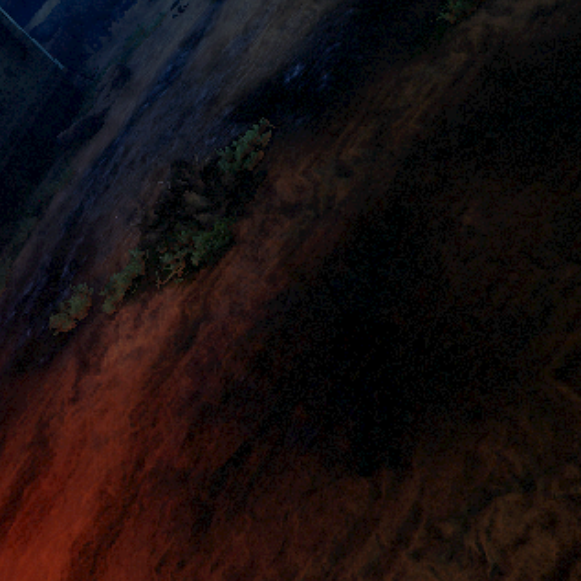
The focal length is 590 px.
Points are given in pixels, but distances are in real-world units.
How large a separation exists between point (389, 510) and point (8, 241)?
14.7m

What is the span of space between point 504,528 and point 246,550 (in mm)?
1767

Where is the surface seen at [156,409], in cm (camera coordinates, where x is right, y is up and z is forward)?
(-133, -119, 565)

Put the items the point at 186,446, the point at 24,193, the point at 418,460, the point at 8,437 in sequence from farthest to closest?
1. the point at 24,193
2. the point at 8,437
3. the point at 186,446
4. the point at 418,460

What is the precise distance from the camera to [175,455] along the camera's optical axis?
4983 mm

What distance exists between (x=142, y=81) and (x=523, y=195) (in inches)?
528

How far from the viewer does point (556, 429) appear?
3.01 meters

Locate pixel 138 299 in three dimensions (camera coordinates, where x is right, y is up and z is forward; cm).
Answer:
(-196, -15, 750)

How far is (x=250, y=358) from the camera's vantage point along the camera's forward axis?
5.14 metres

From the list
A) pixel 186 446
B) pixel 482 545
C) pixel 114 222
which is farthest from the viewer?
pixel 114 222

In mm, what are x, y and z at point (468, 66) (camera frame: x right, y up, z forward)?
(1591, 1974, 5644)

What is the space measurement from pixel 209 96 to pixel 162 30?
8.86m

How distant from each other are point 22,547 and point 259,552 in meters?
3.39

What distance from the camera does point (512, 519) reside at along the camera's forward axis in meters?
2.83

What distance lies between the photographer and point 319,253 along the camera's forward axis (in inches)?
215

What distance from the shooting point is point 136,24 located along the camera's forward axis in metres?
22.3

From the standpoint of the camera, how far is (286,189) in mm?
6547

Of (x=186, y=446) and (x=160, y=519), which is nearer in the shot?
(x=160, y=519)

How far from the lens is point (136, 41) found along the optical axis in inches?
757

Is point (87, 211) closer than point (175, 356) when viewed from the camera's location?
No

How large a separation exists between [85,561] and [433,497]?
11.0ft

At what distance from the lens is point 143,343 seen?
668cm

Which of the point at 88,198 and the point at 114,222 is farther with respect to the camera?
the point at 88,198
